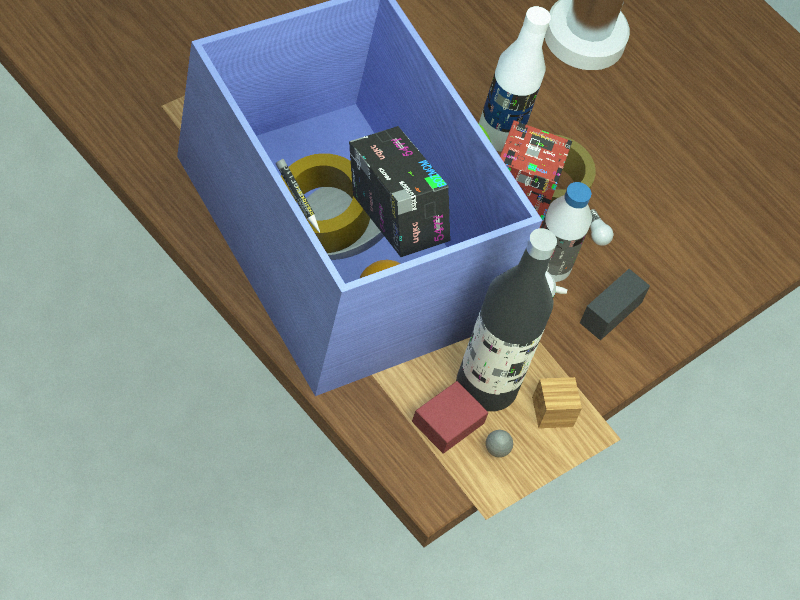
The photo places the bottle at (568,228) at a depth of 2.5 metres.
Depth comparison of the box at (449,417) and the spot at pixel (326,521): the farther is the spot at pixel (326,521).
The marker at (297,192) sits 2.4 metres from the camera.
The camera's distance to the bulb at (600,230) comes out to 2.6 metres.
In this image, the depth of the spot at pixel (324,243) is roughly 2.4 metres.
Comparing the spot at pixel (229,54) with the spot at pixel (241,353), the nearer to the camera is the spot at pixel (229,54).
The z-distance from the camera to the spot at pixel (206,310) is 3.4 metres.
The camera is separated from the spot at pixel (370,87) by 2.6 metres.
